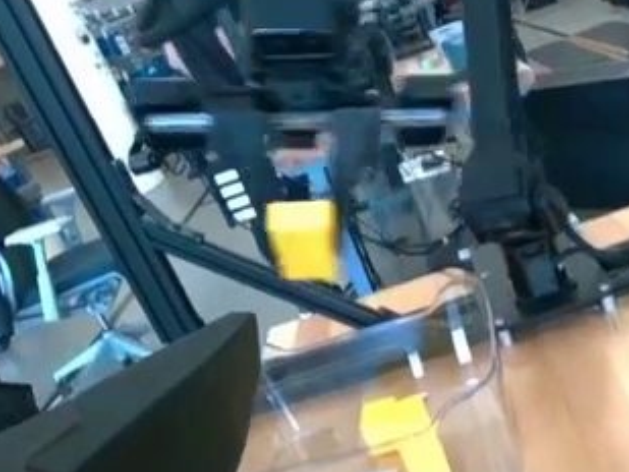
> Is it more than 140 millimeters from the camera to the bar at column 304, row 241?
yes
> Is it more than 920 millimeters from the camera to point column 418, row 86?
no
> Is it more than 1000 millimeters from the camera to point column 302, row 383?
no
